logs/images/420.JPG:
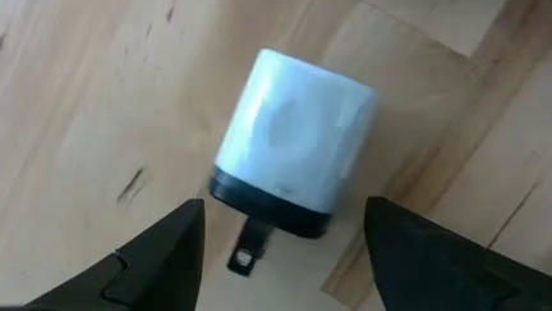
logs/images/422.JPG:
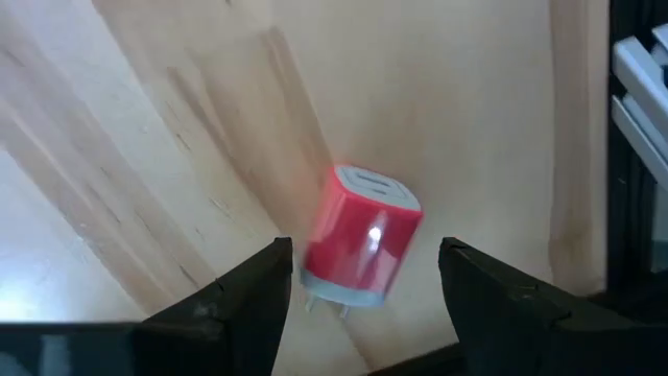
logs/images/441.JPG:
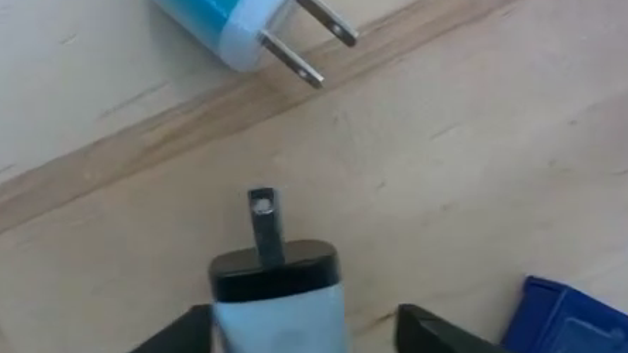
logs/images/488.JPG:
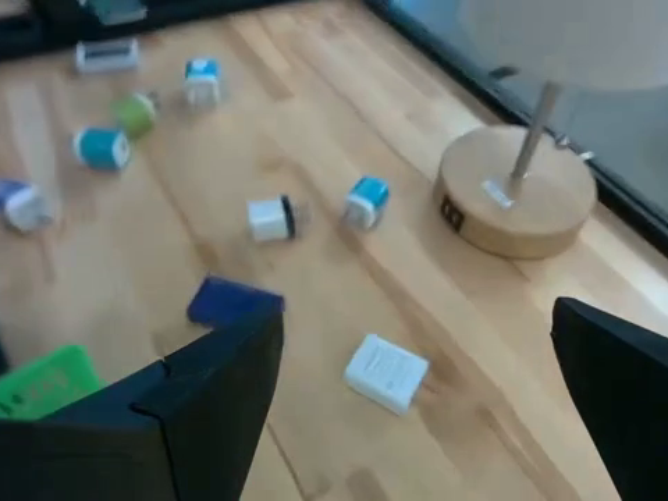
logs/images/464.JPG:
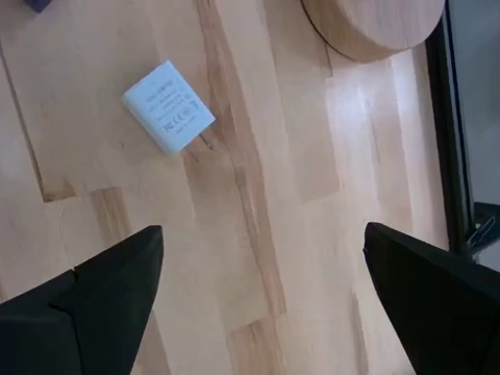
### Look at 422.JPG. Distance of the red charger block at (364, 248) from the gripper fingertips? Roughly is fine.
12 mm

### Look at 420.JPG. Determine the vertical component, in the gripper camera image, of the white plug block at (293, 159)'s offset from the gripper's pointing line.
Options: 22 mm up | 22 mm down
22 mm up

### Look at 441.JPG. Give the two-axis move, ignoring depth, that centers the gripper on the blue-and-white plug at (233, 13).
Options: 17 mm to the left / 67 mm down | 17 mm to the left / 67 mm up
17 mm to the left / 67 mm up

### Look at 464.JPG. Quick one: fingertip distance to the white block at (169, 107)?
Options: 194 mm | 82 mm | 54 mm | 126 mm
126 mm

